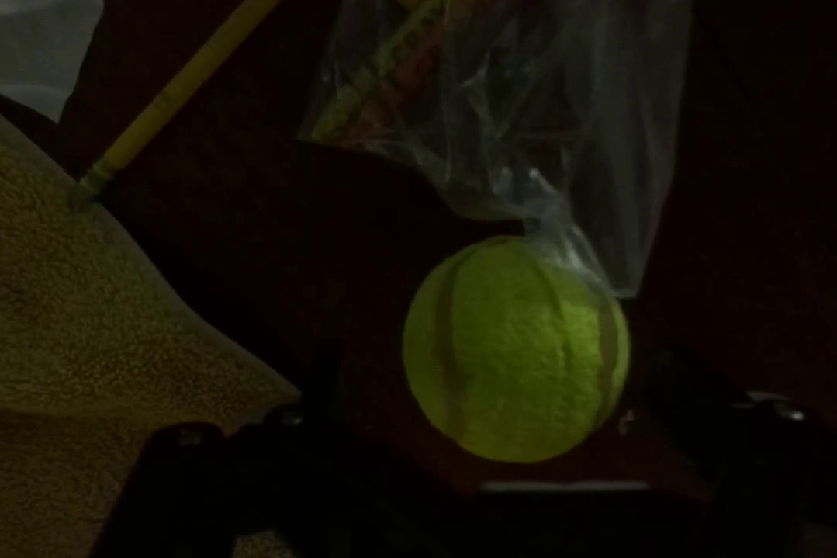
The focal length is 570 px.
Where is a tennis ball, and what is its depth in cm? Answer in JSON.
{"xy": [516, 334], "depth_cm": 13.8}
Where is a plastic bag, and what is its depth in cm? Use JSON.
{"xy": [512, 94], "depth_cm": 12.5}
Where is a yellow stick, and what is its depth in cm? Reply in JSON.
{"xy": [188, 76], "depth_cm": 16.8}
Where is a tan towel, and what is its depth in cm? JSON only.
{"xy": [39, 311], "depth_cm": 18.3}
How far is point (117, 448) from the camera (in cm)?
20.6
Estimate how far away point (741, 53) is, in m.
0.169
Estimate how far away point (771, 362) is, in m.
0.204
